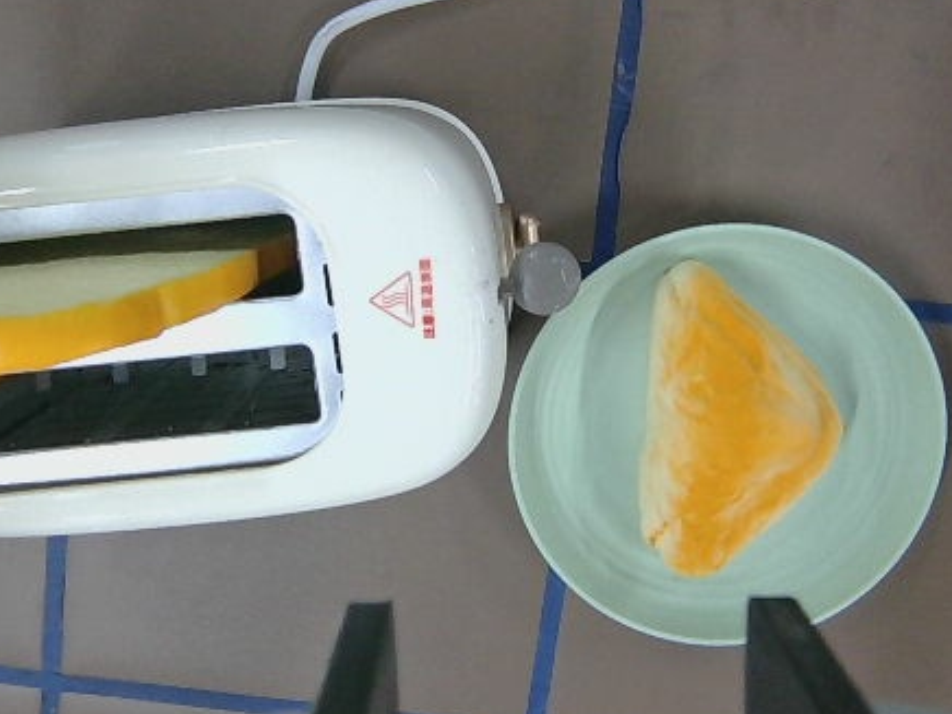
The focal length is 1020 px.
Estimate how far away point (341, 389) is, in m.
0.324
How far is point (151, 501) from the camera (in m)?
0.326
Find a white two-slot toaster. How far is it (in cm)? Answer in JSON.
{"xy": [346, 383], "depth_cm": 32.1}
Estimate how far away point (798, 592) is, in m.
0.489
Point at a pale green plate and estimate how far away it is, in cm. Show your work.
Position in the image: (579, 396)
Endpoints: (517, 491), (937, 372)
Apparent span = √((937 − 517)² + (491 − 372)²) = 437 px
True span ≈ 19.8 cm
Distance from the camera = focal length × true span / apparent span = 1020 × 19.8 / 437 = 46.2 cm
